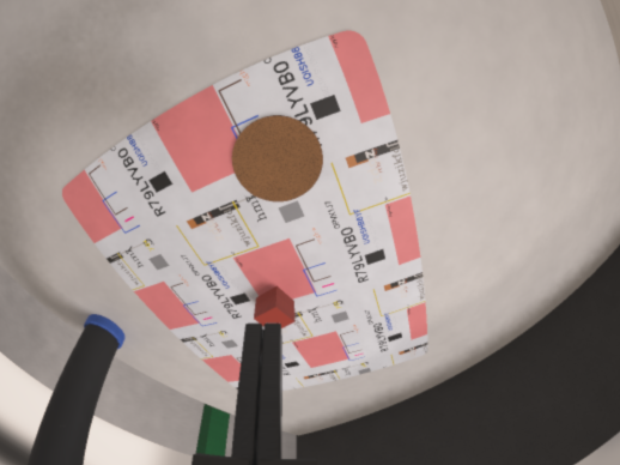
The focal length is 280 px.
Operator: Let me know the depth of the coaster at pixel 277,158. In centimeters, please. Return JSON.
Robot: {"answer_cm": 28.1}
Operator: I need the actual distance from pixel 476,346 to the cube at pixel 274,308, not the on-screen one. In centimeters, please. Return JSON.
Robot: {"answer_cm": 50.1}
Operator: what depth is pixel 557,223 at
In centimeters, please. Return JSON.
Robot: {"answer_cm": 36.1}
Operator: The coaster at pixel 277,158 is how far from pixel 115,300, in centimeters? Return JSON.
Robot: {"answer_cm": 37.1}
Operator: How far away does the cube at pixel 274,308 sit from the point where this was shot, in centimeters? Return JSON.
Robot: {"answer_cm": 34.9}
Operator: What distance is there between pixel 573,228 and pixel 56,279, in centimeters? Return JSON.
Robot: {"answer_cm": 97.5}
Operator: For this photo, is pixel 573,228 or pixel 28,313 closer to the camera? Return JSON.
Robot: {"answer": "pixel 573,228"}
